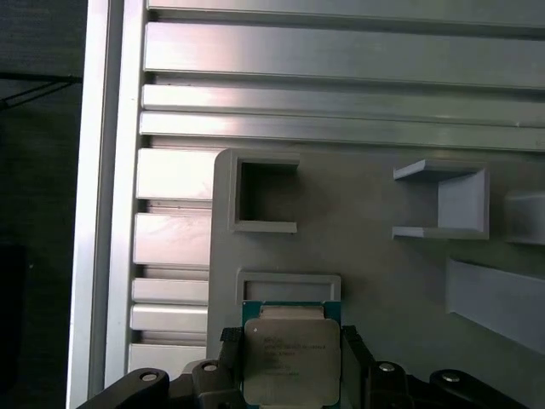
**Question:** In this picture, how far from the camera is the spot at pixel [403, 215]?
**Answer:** approx. 202 millimetres

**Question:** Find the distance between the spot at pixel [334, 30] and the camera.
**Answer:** approx. 212 millimetres

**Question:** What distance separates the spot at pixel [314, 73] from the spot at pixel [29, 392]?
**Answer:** approx. 1278 millimetres

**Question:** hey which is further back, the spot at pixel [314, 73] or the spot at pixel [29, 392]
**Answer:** the spot at pixel [29, 392]

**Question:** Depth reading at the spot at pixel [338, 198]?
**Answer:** approx. 202 millimetres

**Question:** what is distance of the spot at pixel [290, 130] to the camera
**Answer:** approx. 210 millimetres

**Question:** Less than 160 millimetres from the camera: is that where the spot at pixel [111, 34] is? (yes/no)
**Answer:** no

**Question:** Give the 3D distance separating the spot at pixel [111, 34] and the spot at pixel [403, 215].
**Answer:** approx. 212 millimetres

